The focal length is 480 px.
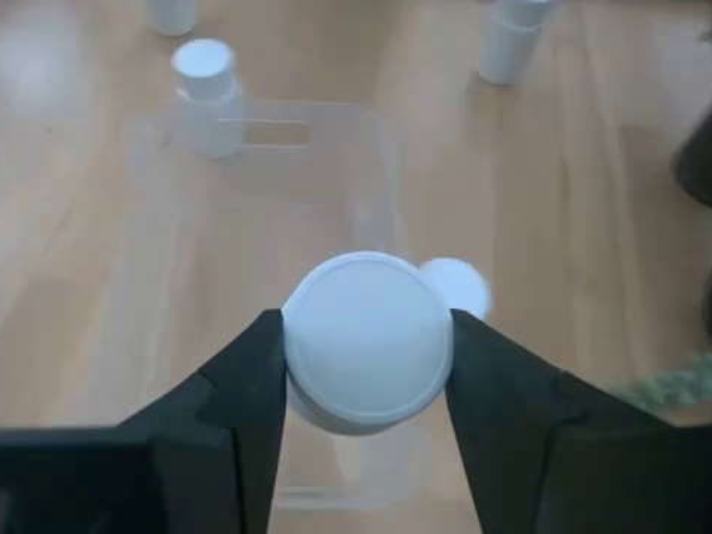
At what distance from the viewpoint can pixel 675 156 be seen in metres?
0.380

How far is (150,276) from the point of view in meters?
0.285

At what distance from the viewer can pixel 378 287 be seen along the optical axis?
100 millimetres

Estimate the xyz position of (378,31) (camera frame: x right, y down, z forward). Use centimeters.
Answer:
(2.0, -20.8, 42.9)

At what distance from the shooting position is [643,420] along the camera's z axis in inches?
2.65

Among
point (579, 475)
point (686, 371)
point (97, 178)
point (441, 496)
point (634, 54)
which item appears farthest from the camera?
point (634, 54)

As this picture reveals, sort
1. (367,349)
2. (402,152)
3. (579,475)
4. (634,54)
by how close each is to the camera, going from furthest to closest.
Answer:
1. (634,54)
2. (402,152)
3. (367,349)
4. (579,475)

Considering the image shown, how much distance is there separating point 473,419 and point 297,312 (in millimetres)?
38

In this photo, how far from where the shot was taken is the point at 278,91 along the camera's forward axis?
14.87 inches

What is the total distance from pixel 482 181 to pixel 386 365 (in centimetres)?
28.2

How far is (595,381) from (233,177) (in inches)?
10.18

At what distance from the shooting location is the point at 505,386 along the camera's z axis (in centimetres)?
7.5

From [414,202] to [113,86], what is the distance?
252mm

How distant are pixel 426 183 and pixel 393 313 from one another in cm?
26.0

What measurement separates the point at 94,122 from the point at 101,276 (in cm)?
13.5

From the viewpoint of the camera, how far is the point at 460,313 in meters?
0.105

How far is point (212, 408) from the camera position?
0.208 feet

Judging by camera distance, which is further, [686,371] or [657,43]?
[657,43]

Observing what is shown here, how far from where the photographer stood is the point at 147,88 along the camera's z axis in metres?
0.365

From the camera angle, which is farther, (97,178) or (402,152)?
(402,152)

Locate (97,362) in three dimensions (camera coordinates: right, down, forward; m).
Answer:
(-0.144, 0.053, 0.255)

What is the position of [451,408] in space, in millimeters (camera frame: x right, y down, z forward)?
(18, 27, 95)

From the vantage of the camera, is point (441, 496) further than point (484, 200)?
No
